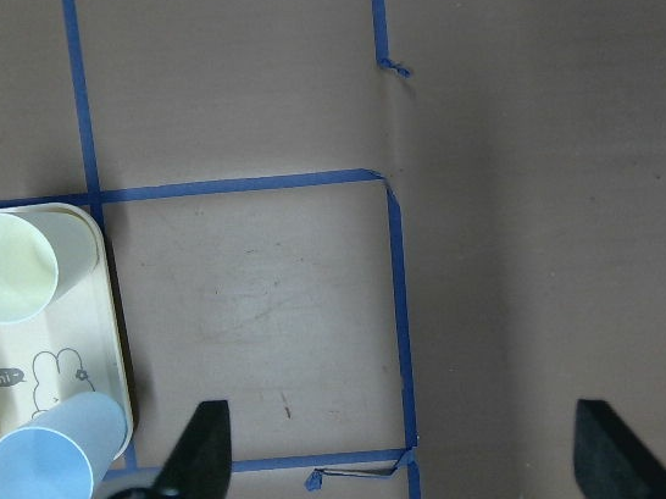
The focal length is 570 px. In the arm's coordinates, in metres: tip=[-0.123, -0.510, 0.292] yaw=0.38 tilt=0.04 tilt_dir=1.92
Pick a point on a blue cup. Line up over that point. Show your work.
Blue cup: pixel (50, 463)
Going straight down, the gripper lands at: (382, 253)
Gap right in the image ≈ -0.268 m
Gap up in the image ≈ -0.159 m
Image right, in the arm's axes = (cos(yaw), sin(yaw)) = (cos(0.38), sin(0.38)) = (0.929, 0.371)
Image up, in the arm's axes = (-sin(yaw), cos(yaw)) = (-0.371, 0.929)
Move = gap right · image right + gap up · image up = -0.268 · (0.929, 0.371) + (-0.159) · (-0.371, 0.929) = (-0.190, -0.247) m
Goal = tip + move = (-0.123, -0.510) + (-0.190, -0.247) = (-0.313, -0.757) m
Length of the move = √((-0.190)² + (-0.247)²) = 0.312 m
Lined up already (within 0.02 m)? 0.312 ≥ 0.02, so no
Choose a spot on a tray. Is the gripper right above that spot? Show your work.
Tray: pixel (105, 316)
Going straight down, the gripper lands at: (382, 253)
Gap right in the image ≈ -0.230 m
Gap up in the image ≈ -0.047 m
Image right, in the arm's axes = (cos(yaw), sin(yaw)) = (cos(0.38), sin(0.38)) = (0.929, 0.371)
Image up, in the arm's axes = (-sin(yaw), cos(yaw)) = (-0.371, 0.929)
Move = gap right · image right + gap up · image up = -0.230 · (0.929, 0.371) + (-0.047) · (-0.371, 0.929) = (-0.196, -0.129) m
Goal = tip + move = (-0.123, -0.510) + (-0.196, -0.129) = (-0.319, -0.639) m
Length of the move = √((-0.196)² + (-0.129)²) = 0.235 m
Lined up (within 0.02 m)? 0.235 ≥ 0.02, so no
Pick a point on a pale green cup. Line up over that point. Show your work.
Pale green cup: pixel (7, 267)
Going straight down, the gripper lands at: (382, 253)
Gap right in the image ≈ -0.305 m
Gap up in the image ≈ -0.004 m
Image right, in the arm's axes = (cos(yaw), sin(yaw)) = (cos(0.38), sin(0.38)) = (0.929, 0.371)
Image up, in the arm's axes = (-sin(yaw), cos(yaw)) = (-0.371, 0.929)
Move = gap right · image right + gap up · image up = -0.305 · (0.929, 0.371) + (-0.004) · (-0.371, 0.929) = (-0.282, -0.117) m
Goal = tip + move = (-0.123, -0.510) + (-0.282, -0.117) = (-0.405, -0.627) m
Length of the move = √((-0.282)² + (-0.117)²) = 0.305 m
Lined up already (within 0.02 m)? 0.305 ≥ 0.02, so no
